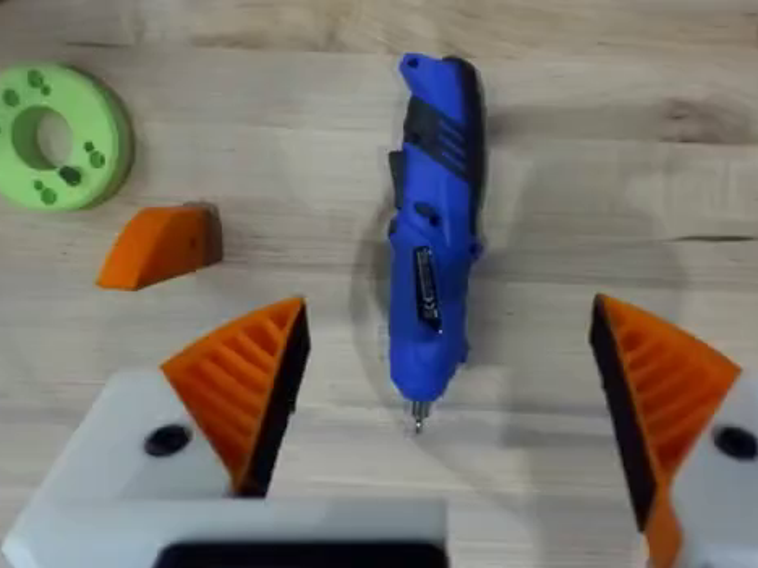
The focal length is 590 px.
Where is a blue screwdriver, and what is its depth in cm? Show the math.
Pixel: (438, 162)
Endpoints: (437, 59), (437, 398)
Size in pixels = 398 - 59 = 339 px
Actual size ≈ 19.6 cm
Depth = focal length · actual size / size in pixels = 590 · 19.6 / 339 = 34.1 cm
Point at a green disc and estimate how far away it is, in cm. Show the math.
Pixel: (34, 91)
Endpoints: (52, 65), (52, 209)
Size in pixels = 209 - 65 = 144 px
Actual size ≈ 8.5 cm
Depth = focal length · actual size / size in pixels = 590 · 8.5 / 144 = 34.8 cm
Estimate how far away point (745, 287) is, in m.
0.377
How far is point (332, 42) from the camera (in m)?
0.361
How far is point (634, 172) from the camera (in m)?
0.367
